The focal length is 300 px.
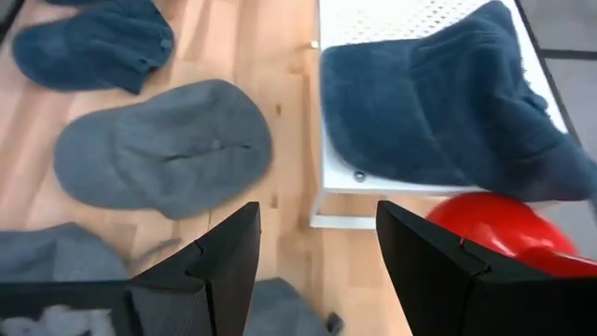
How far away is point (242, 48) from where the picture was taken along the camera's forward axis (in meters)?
0.507

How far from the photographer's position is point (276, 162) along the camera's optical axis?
16.67 inches

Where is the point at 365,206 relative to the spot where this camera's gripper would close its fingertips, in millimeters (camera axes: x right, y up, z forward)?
(80, -37, 295)

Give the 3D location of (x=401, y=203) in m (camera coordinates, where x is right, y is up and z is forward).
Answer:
(0.141, -0.051, 0.409)

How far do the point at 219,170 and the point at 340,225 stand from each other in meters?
0.168

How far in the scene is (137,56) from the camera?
43.1cm

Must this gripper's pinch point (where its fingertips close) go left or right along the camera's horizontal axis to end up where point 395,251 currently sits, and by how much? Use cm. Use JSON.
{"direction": "right", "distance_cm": 1.9}

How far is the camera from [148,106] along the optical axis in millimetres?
388

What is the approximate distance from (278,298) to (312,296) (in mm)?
73

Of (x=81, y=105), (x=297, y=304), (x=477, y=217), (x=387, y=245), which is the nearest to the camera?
(x=387, y=245)

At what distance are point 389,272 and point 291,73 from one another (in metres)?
0.437

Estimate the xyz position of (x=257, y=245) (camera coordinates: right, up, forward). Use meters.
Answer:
(-0.012, -0.026, 0.097)

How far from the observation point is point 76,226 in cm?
35.5

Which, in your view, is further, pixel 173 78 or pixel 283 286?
pixel 173 78

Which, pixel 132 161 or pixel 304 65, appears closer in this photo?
pixel 132 161

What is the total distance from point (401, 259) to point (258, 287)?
26.4 centimetres

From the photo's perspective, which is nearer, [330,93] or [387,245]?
[387,245]

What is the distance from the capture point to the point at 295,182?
0.413 m

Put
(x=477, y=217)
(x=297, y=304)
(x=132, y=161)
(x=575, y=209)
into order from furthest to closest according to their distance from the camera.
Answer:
(x=575, y=209)
(x=132, y=161)
(x=297, y=304)
(x=477, y=217)

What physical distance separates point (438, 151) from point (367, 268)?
19.4cm

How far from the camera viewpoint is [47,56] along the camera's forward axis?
1.405 ft

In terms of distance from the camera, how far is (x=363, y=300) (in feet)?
1.171

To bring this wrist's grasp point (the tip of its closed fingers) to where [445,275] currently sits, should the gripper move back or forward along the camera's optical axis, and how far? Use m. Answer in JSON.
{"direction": "back", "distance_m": 0.043}

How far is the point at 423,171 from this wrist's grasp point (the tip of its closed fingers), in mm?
164

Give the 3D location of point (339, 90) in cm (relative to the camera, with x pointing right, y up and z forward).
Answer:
(3.3, 5.9, 23.7)

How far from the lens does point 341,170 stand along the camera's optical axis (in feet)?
0.836

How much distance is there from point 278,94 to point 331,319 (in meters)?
0.320
